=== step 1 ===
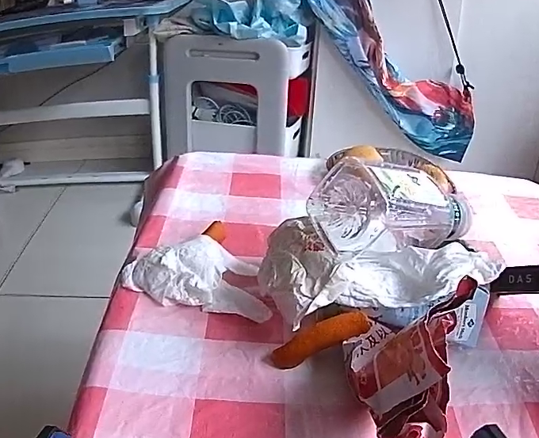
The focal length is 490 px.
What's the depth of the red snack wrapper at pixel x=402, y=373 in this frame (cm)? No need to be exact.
24 cm from the camera.
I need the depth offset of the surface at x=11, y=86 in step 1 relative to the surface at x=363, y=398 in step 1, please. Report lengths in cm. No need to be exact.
Depth difference is 121 cm.
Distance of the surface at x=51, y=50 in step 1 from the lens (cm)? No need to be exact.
It's roughly 98 cm from the lens.
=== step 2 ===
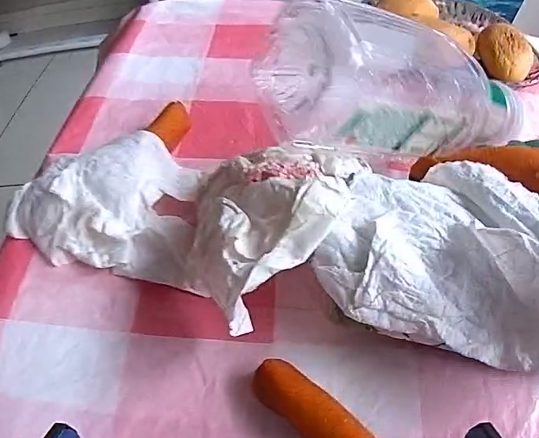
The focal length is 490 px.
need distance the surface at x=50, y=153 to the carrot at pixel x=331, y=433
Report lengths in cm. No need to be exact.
roughly 22 cm
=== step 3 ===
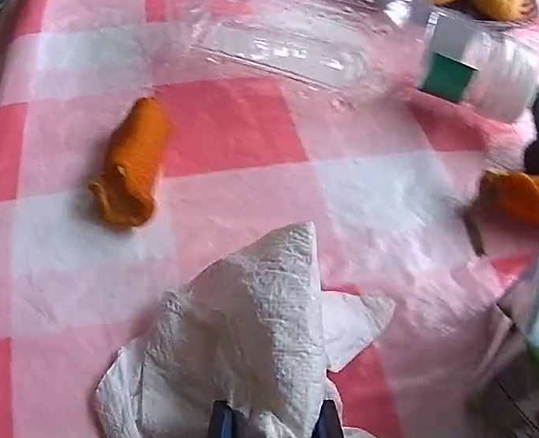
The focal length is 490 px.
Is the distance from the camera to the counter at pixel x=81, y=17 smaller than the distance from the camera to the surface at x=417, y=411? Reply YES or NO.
NO
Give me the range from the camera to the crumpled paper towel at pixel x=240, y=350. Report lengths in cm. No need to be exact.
It's 12 cm away.
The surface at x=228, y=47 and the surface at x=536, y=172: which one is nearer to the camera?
Closer: the surface at x=536, y=172
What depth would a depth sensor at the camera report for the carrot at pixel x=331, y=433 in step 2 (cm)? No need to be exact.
I'd say 14 cm.
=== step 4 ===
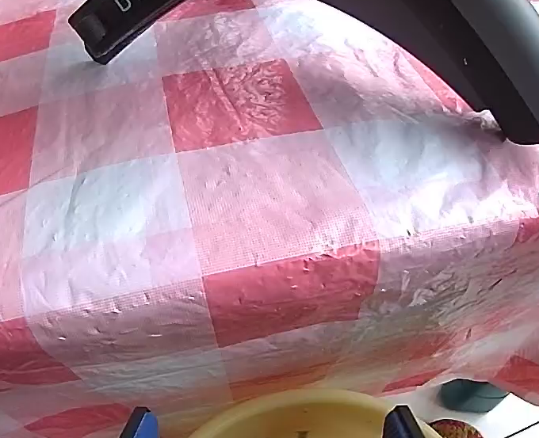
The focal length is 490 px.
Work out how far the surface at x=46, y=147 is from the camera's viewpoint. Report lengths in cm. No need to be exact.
Its depth is about 18 cm.
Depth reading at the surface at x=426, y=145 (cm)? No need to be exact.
It's 18 cm away.
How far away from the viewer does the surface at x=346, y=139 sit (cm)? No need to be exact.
The camera is 18 cm from the surface at x=346, y=139.
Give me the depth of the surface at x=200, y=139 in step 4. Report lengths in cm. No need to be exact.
The camera is 18 cm from the surface at x=200, y=139 in step 4.
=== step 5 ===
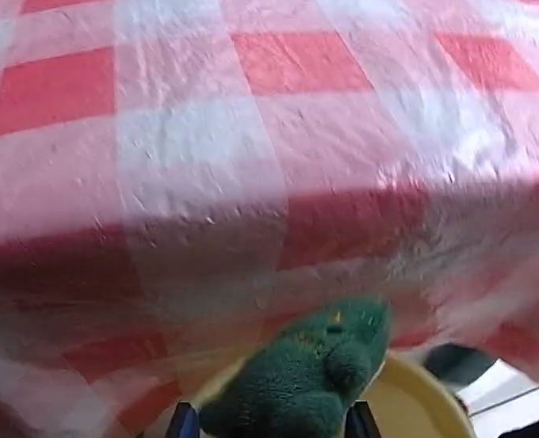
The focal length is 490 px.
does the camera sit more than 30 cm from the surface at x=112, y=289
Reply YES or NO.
NO
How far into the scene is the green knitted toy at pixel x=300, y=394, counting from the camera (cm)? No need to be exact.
About 12 cm from the camera.
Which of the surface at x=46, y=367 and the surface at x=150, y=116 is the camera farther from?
The surface at x=46, y=367 lies farther out.
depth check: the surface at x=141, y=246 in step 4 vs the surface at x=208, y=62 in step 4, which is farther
The surface at x=208, y=62 in step 4 lies farther out.
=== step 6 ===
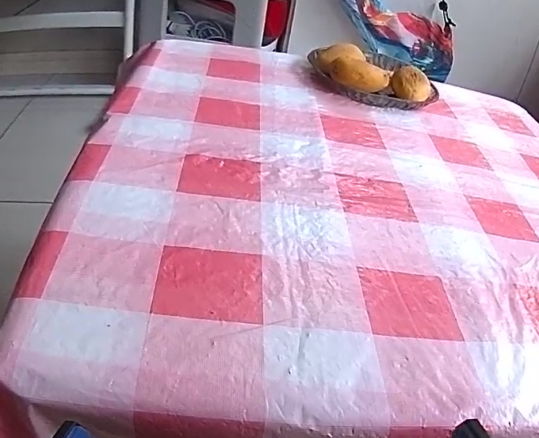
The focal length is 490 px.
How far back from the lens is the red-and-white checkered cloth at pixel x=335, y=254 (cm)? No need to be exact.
Somewhere near 30 cm.
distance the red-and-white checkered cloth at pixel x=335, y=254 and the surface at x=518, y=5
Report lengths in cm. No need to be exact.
It comes to 144 cm.
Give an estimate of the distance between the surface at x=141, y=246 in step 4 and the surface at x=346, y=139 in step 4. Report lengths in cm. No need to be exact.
The distance is about 9 cm.
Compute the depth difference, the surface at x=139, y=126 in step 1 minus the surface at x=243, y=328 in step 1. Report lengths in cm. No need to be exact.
127 cm more distance.
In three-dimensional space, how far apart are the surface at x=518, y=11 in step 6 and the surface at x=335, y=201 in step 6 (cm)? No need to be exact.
Straight line: 139 cm.
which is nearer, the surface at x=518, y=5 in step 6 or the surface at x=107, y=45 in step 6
The surface at x=518, y=5 in step 6, by the look of it.
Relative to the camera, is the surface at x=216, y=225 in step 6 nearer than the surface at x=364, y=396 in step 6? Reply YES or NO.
NO
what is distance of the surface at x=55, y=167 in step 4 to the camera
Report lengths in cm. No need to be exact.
About 18 cm.
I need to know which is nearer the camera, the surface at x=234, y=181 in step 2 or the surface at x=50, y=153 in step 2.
The surface at x=234, y=181 in step 2 is in front.
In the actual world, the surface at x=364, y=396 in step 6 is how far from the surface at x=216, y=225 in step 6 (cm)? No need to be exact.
approx 14 cm
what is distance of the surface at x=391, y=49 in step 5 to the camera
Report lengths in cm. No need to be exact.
The camera is 24 cm from the surface at x=391, y=49 in step 5.
